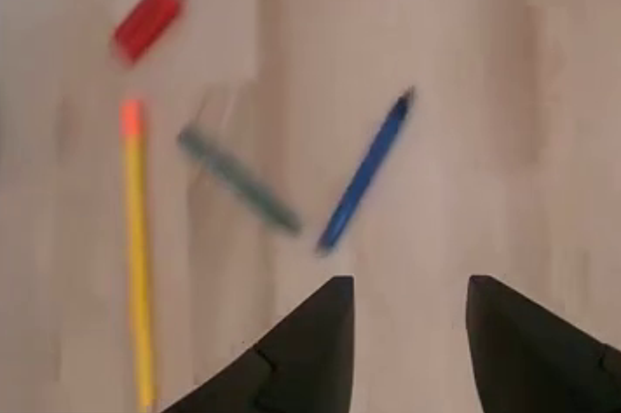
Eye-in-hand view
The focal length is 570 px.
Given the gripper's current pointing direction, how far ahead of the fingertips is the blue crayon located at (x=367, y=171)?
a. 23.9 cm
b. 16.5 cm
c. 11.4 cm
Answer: b
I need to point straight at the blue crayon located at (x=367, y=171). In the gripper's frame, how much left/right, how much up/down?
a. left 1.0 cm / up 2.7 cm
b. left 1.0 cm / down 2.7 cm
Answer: b
